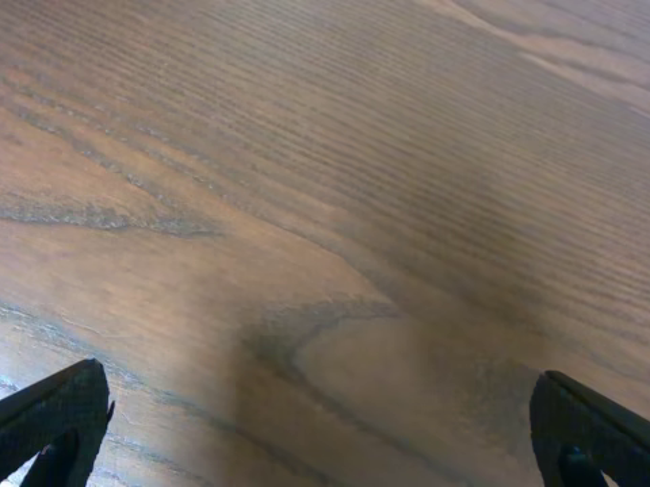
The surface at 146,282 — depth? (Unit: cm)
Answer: About 16.6 cm.
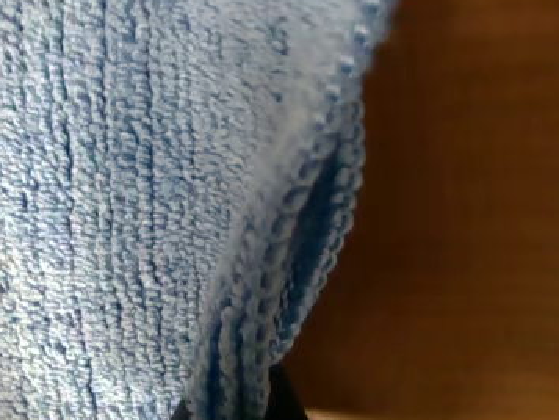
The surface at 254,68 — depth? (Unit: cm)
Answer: About 8.6 cm.
